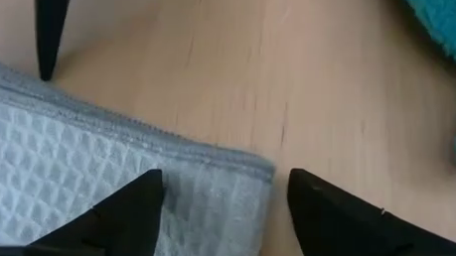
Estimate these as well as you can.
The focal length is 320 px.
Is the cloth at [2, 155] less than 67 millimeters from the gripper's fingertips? no
